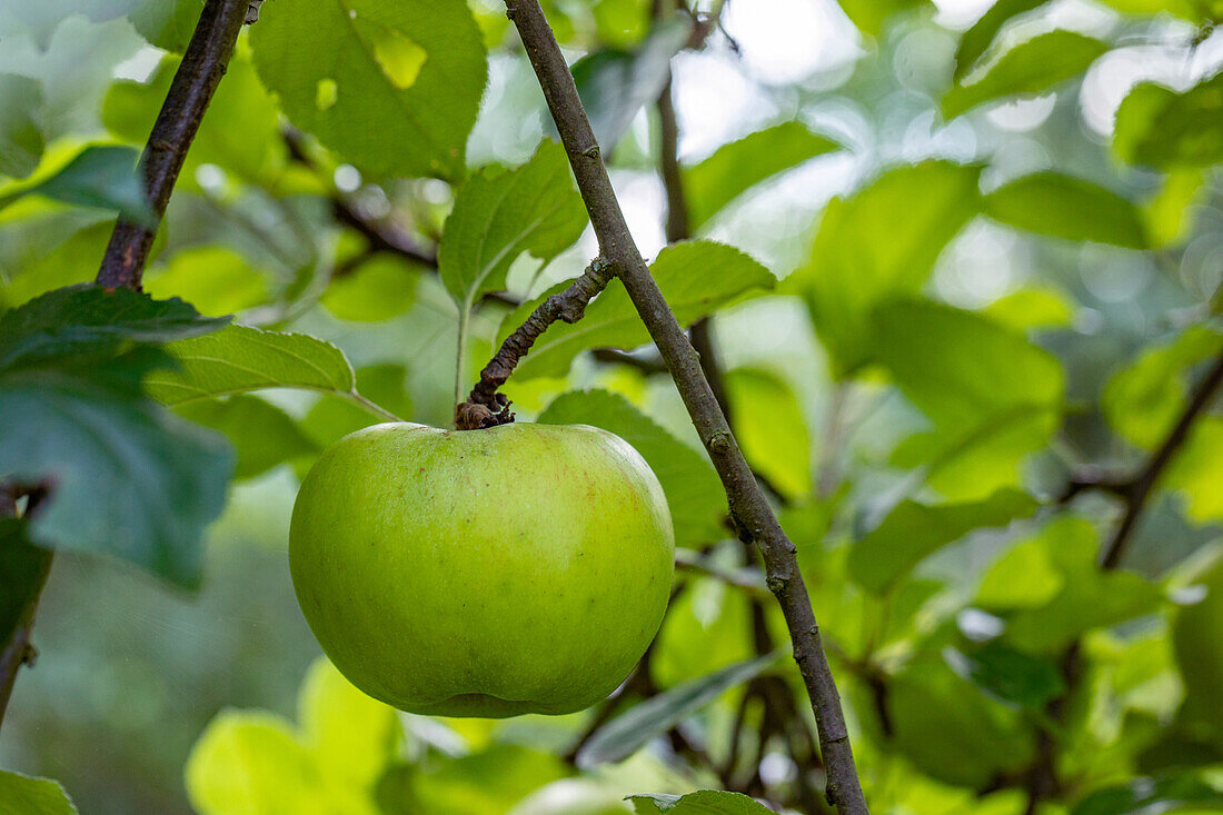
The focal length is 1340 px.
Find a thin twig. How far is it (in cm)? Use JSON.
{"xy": [523, 343], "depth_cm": 28.4}
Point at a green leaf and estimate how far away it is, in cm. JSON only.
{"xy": [618, 317], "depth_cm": 30.4}
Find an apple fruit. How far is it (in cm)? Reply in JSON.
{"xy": [484, 566], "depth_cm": 25.4}
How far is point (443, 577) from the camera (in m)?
0.254
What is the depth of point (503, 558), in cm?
25.5
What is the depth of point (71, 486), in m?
0.194
